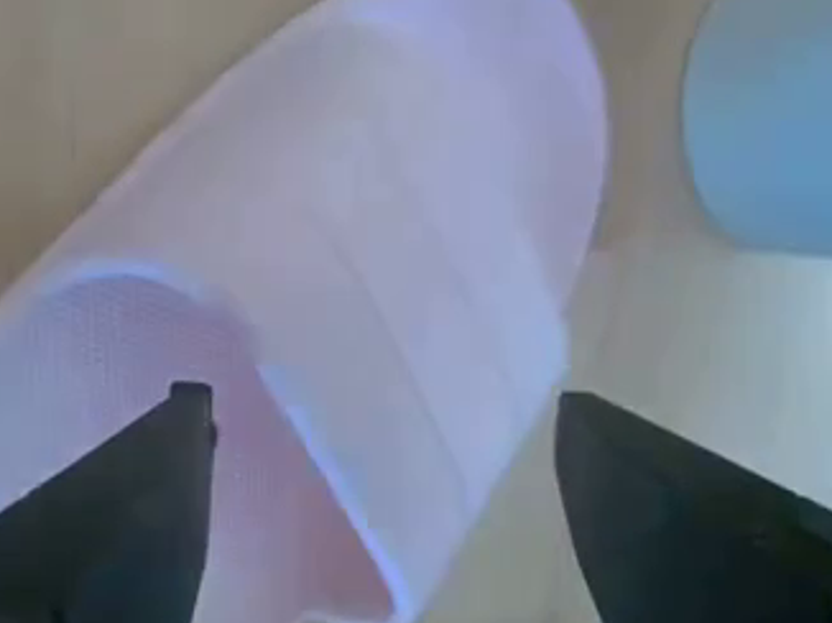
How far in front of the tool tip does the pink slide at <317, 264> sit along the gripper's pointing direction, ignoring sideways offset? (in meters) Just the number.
0.038
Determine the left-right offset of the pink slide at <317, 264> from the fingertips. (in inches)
left by 0.5
